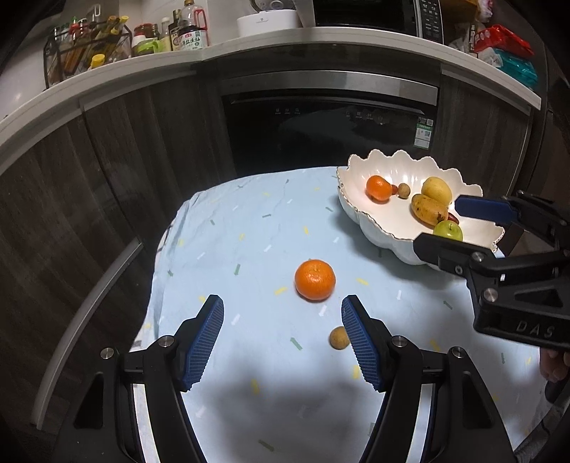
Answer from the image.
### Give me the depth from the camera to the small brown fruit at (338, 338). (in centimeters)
approx. 18.8 centimeters

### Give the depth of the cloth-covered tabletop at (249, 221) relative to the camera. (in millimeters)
approx. 342 millimeters

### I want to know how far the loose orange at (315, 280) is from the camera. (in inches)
approx. 8.7 inches

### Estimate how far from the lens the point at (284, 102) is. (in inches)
approx. 19.4 inches

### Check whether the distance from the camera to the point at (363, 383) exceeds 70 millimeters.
yes

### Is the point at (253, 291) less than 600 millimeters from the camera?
yes

